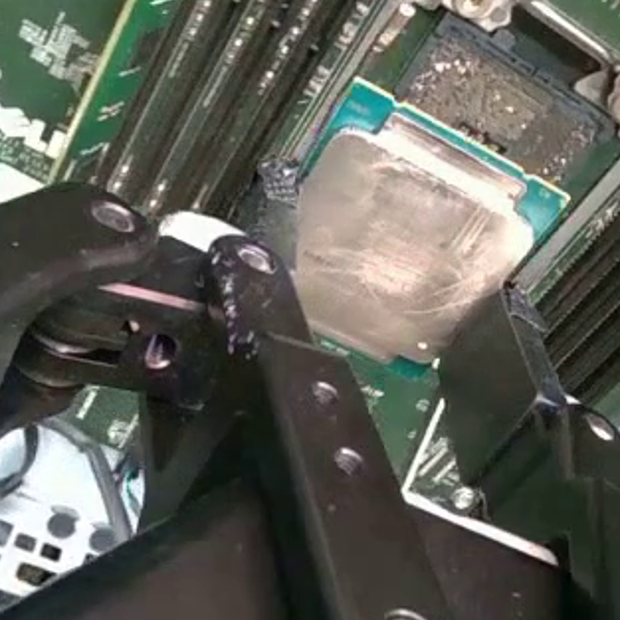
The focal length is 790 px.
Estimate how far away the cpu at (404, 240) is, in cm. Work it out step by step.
Real size ≈ 4.2 cm
Endpoints: (299, 180), (492, 291)
Size in pixels = √((492 − 299)² + (291 − 180)²) = 223 px
Distance from the camera = focal length × real size ÷ size in pixels = 790 × 4.2 ÷ 223 = 14.9 cm
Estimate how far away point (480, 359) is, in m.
0.144
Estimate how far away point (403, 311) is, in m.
0.152
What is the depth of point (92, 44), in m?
0.185
